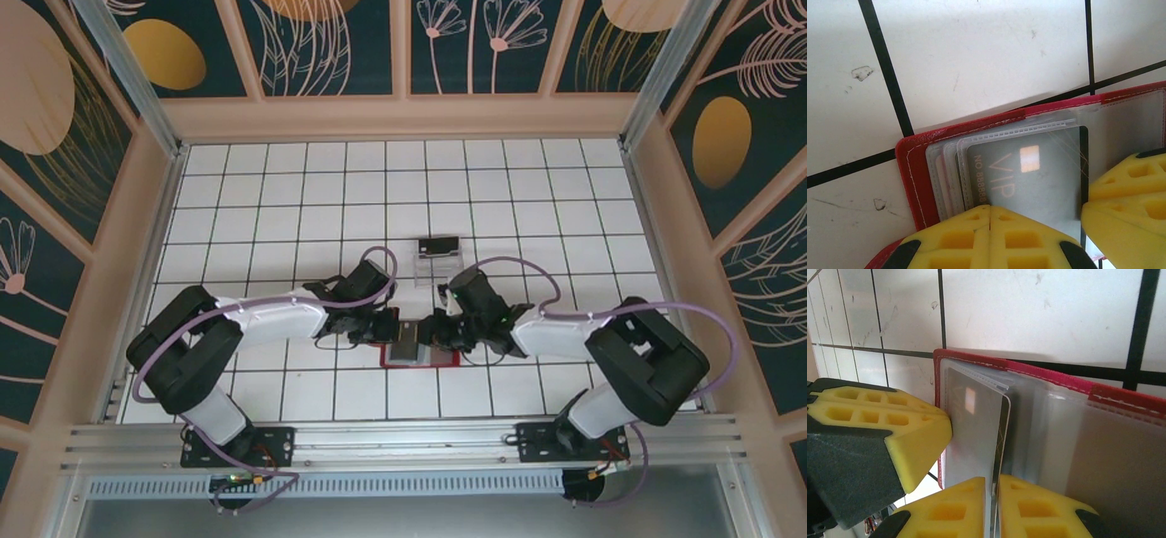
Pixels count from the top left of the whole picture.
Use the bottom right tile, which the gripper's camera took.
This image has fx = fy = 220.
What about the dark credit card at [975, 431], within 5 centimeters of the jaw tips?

yes

